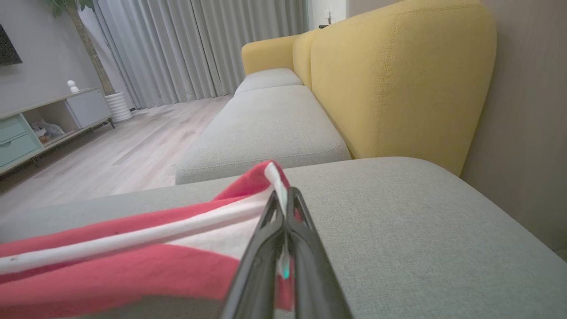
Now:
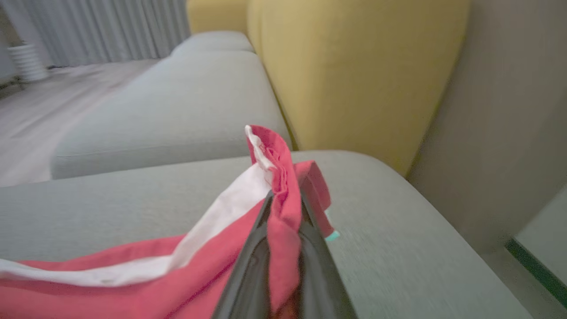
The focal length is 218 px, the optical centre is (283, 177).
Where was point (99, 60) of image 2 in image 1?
[169, 101]
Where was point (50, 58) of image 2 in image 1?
[132, 102]
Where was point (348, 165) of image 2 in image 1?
[406, 165]
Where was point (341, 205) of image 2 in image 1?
[404, 188]
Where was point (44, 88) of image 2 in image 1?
[131, 126]
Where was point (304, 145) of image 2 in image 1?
[363, 156]
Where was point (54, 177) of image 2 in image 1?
[178, 183]
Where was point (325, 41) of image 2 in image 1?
[380, 76]
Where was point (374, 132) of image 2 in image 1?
[424, 141]
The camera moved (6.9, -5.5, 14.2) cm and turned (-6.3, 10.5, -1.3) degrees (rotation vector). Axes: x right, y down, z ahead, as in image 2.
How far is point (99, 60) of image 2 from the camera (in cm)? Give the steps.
Same point in image 1: (169, 101)
Lens distortion: too large to triangulate
Estimated depth ≈ 285.9 cm
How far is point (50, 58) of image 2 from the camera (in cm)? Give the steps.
Same point in image 1: (132, 102)
Lens distortion: too large to triangulate
Estimated depth ≈ 271.6 cm
